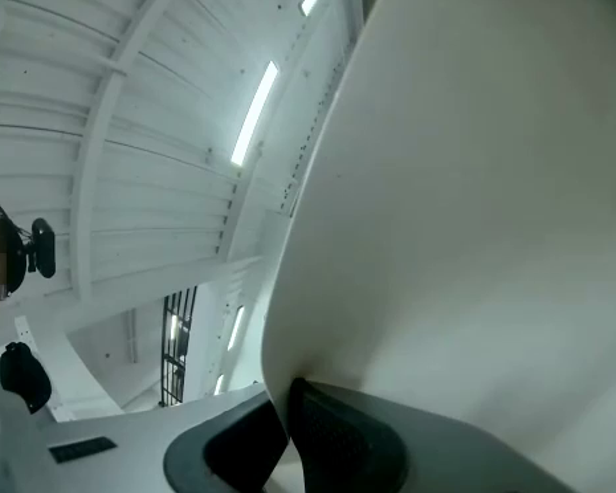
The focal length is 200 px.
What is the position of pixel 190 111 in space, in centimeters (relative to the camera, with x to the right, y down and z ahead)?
(-107.4, -133.0, 160.8)

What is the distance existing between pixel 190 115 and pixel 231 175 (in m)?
1.01

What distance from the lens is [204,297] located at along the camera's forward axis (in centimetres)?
316.6

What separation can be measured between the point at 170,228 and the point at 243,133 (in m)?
1.27

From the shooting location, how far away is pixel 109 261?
133.7cm

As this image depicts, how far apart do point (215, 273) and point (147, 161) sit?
175.7 centimetres

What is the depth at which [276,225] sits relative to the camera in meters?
3.99

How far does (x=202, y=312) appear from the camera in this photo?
10.527ft

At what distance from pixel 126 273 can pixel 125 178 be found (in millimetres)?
930

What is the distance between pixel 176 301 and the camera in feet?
11.13

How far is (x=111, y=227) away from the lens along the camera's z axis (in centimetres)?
129.7

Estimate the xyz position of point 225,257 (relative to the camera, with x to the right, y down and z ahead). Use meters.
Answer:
(-1.260, 0.148, 2.936)

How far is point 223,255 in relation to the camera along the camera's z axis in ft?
9.63

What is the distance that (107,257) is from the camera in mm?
1315

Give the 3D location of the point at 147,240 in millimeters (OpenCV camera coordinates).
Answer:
(-1618, -120, 1706)

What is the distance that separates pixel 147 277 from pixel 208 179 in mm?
1323

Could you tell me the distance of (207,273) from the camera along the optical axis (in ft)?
8.50

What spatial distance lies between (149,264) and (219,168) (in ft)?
4.59
